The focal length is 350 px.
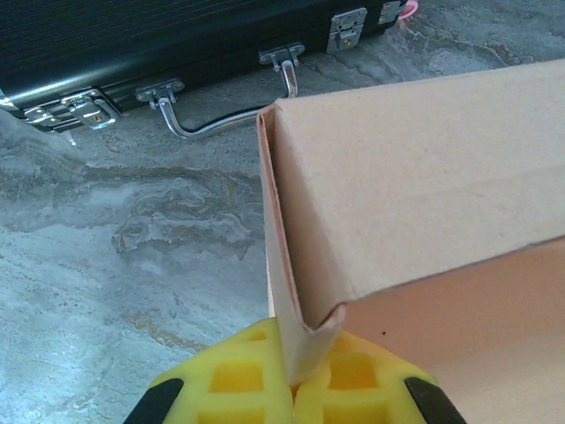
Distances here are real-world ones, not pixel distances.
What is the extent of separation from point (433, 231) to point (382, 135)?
0.019 meters

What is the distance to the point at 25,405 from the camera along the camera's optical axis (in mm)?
242

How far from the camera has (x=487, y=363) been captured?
133 millimetres

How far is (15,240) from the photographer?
10.37 inches

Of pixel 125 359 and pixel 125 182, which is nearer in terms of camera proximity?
pixel 125 359

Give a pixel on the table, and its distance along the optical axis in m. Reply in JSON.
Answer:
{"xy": [107, 292], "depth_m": 0.256}

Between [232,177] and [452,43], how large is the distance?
21.9 cm

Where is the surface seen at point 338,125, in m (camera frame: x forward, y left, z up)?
(0.060, -0.009, 0.015)

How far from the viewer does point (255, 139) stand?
278mm

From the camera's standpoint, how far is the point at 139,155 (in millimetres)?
276

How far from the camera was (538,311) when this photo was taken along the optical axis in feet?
0.476

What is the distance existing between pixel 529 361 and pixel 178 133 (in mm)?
250

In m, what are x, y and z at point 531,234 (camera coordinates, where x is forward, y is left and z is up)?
(0.053, -0.038, -0.003)

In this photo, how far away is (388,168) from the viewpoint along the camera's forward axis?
0.182ft

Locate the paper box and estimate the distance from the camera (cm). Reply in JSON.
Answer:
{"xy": [424, 169], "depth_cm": 5.6}

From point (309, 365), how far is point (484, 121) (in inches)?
2.14

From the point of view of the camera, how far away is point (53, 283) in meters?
0.258

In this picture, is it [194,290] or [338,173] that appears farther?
[194,290]

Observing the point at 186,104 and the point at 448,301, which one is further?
the point at 186,104
